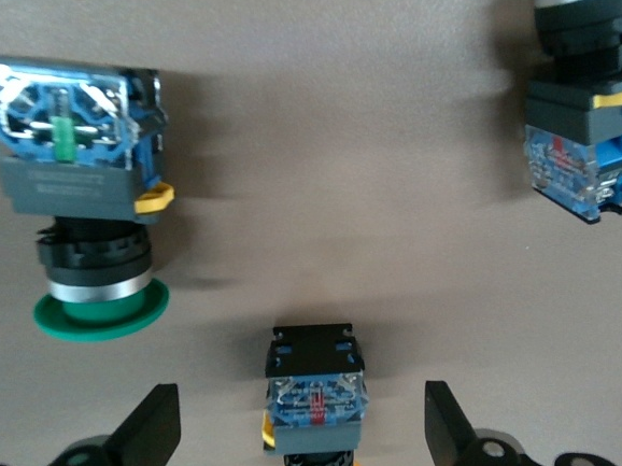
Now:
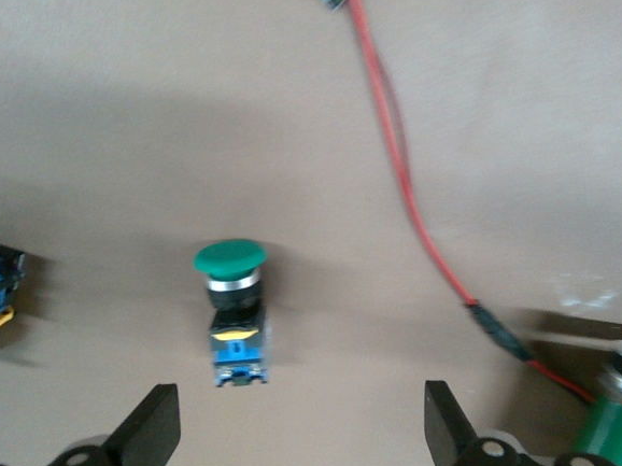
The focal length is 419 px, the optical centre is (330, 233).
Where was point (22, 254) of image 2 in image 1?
[155, 75]
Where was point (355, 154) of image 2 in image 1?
out of view
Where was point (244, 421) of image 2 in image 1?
[558, 299]
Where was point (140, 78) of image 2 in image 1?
out of view
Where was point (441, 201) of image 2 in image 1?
out of view
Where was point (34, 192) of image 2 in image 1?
out of view
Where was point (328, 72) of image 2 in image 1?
out of view
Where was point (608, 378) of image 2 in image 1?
out of view
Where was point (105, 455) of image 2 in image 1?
on the gripper
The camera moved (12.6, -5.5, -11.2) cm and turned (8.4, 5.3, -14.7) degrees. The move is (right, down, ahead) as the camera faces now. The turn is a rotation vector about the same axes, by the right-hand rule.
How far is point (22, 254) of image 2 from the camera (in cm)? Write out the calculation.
Same point in image 1: (155, 75)
Lens distortion: small
Without the rotation = (155, 75) rotated by (-8.4, -5.3, 14.7) degrees = (157, 94)
Disparity in y = 94 - 254 = -160 px
Pixels from centre = 94 - 233 = -139 px
Depth = (focal length * move down - pixels from centre * move ahead) / disparity = (419 * (-5.5) - (-139) * (-11.2)) / (-160) = (-2304.5 - 1556.8) / (-160) = -3861.3 / (-160) = 24.1 cm
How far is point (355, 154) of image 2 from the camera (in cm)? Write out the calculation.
Same point in image 1: out of view, so can't triangulate
Depth by eye ~ 23.4 cm
